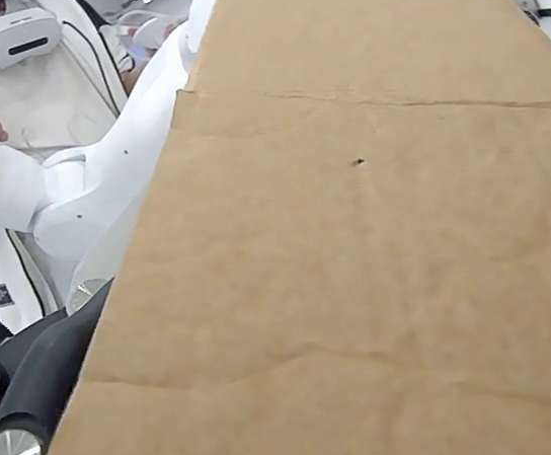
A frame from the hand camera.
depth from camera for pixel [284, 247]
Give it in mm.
Its depth is about 69 millimeters.
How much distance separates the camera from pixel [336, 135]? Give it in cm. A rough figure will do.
Around 8 centimeters.
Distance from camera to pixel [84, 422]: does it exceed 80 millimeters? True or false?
False.
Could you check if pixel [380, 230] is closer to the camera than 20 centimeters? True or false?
True.
